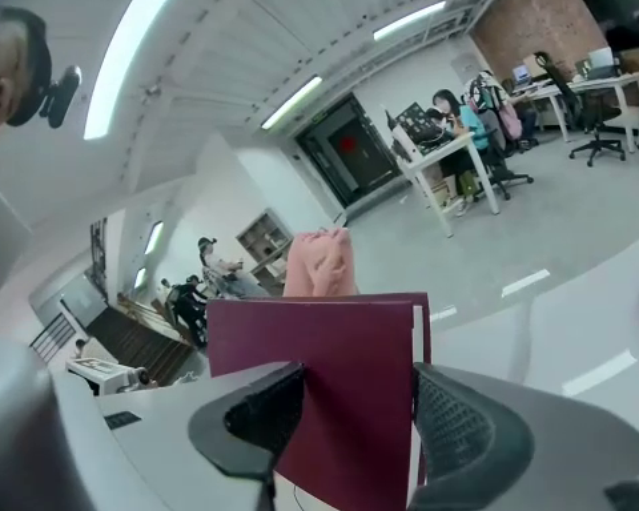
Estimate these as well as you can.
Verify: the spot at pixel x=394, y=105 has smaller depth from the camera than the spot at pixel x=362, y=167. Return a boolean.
true

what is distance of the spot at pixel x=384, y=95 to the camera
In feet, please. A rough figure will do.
13 ft

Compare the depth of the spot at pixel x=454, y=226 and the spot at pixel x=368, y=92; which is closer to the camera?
the spot at pixel x=454, y=226

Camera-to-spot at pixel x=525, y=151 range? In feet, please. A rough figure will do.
7 ft

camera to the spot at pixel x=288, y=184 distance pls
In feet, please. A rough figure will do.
14 ft

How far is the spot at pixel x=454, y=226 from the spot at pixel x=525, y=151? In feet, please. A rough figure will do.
8 ft

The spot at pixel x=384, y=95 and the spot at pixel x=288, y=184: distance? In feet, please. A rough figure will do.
10 ft

